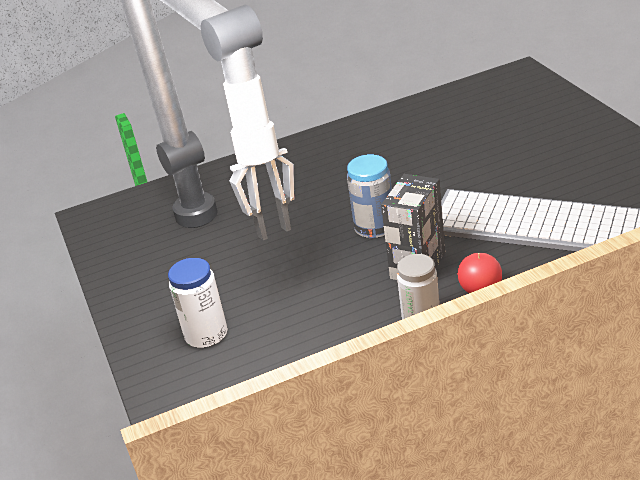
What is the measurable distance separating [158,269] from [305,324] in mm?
338

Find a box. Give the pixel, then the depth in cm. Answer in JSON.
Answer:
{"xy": [413, 220], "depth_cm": 156.8}

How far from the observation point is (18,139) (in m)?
4.197

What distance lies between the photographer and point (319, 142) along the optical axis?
2079 mm

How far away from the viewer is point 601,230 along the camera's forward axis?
1.671 metres

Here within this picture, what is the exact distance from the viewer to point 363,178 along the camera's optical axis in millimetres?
1694

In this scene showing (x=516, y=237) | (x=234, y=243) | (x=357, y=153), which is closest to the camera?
(x=516, y=237)

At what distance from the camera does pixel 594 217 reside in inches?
67.16

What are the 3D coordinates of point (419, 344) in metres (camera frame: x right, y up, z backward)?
(0.101, -0.106, -0.985)

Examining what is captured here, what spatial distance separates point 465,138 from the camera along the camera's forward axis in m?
2.009

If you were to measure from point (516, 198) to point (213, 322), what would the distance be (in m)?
0.610

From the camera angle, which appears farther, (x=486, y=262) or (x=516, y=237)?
(x=516, y=237)

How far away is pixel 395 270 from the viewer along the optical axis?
1.652 meters

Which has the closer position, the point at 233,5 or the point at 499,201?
the point at 499,201

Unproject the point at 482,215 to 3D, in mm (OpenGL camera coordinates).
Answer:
(292, 44, -1753)

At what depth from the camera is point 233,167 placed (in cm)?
149.5

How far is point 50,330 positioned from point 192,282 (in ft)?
5.677

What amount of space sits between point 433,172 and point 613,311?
0.876m
